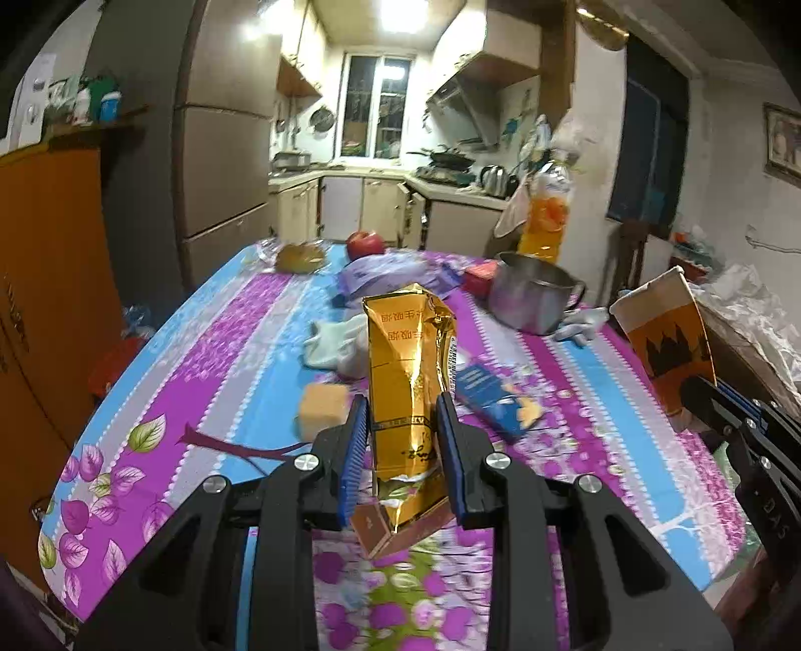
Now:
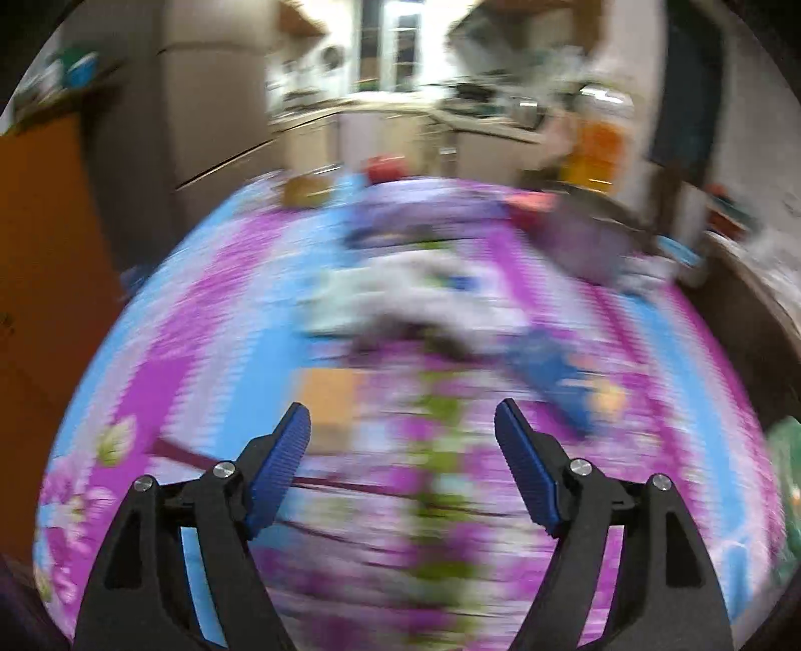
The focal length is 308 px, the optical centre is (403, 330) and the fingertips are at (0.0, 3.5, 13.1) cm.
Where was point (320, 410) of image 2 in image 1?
[317, 419]
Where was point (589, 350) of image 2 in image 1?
[521, 382]
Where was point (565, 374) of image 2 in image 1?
[498, 396]
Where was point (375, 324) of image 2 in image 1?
[357, 361]
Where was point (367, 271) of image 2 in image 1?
[352, 325]
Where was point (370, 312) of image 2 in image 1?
[353, 353]
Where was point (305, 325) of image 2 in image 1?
[304, 361]
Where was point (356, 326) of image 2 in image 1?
[343, 362]
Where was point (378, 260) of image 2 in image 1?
[360, 316]
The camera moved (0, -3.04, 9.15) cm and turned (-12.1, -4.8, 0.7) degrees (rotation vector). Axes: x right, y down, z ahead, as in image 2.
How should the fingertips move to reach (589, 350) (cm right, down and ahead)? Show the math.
Match in image 1: (521, 382)
Lens distortion: too large to triangulate
Estimated depth: about 24.4 cm
Right of the camera: about 17.1 cm
Down from the camera: about 1.8 cm
Offset = (right, down, depth) - fingertips = (17.1, 1.8, 24.4) - (0.0, 3.5, 13.1) = (17.1, -1.7, 11.3) cm
Between the fingers? no
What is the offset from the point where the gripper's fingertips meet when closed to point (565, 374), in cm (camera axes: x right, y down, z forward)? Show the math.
Match in image 1: (498, 396)
Lens distortion: large, but it mostly cancels out here
With the camera's turn undone = (498, 396) rotated by (12.1, 4.8, -0.7) degrees = (525, 330)
Parallax in y = 330 - 374 = -44 px
Pixels from centre = 330 - 330 = 0 px
Depth = (focal length * move down - pixels from centre * move ahead) / parallax = (308 * (-3.04) - 0 * 9.15) / (-44) = (-936.32 - 0) / (-44) = -936.32 / (-44) = 21.3 cm
Right of the camera: about 12.6 cm
Down from the camera: about 3.4 cm
Offset = (right, down, depth) - fingertips = (12.6, 3.4, 21.3) - (0.0, 3.5, 13.1) = (12.6, -0.1, 8.2) cm
Between the fingers? no
